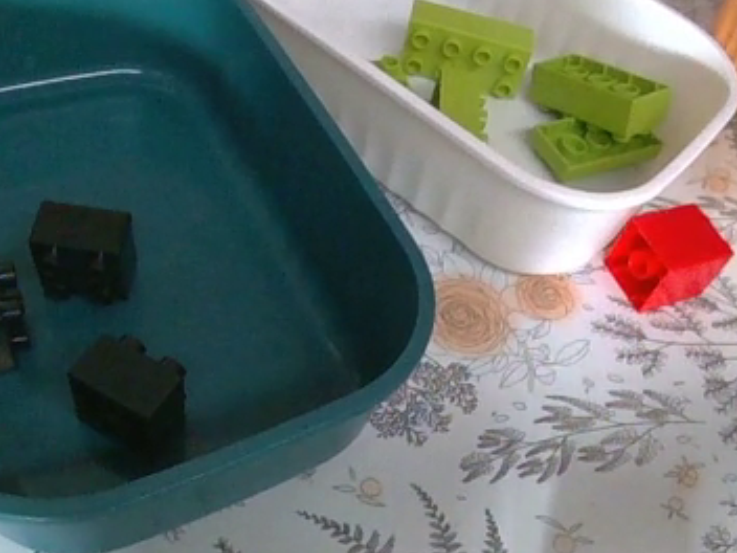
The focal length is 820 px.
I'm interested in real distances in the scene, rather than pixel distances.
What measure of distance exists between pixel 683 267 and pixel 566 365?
2.61 inches

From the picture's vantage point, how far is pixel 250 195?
35.8 cm

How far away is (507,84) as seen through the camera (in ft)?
1.399

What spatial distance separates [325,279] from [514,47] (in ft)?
0.559

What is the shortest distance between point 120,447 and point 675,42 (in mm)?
318

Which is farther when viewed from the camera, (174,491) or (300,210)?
(300,210)

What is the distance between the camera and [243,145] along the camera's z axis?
366 mm

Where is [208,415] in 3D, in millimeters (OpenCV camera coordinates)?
(-57, 50, 292)

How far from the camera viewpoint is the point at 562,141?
403 mm

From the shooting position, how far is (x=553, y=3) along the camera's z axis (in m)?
0.437

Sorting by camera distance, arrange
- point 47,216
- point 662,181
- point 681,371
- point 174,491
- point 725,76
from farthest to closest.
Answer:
point 725,76, point 681,371, point 662,181, point 47,216, point 174,491

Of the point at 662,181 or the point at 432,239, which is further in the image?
the point at 432,239

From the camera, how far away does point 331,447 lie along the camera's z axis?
0.874 feet

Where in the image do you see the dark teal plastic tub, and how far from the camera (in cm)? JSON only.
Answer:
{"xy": [246, 151], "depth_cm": 36.4}

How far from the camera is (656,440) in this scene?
322 mm

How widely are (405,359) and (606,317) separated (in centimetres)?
14.6

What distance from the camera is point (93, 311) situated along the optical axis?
0.311 meters

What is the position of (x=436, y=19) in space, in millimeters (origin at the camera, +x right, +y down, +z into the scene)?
(34, -127, 414)

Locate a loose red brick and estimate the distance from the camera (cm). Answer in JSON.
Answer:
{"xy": [668, 254], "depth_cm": 34.6}
